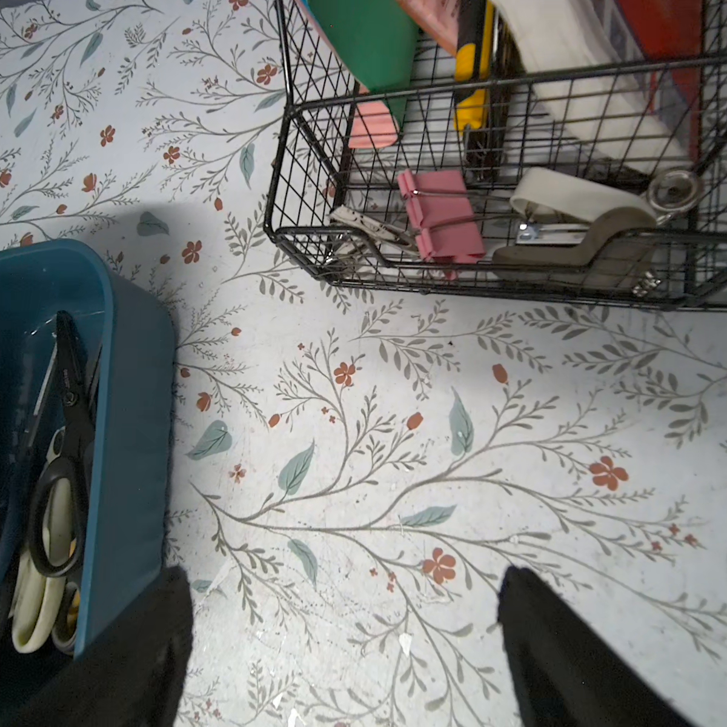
To reach the tub near (131, 440), the pink binder clip would have to move horizontally in the image, toward the left.
Vertical direction in the photo, the tub near (131, 440) to the pink binder clip: up.
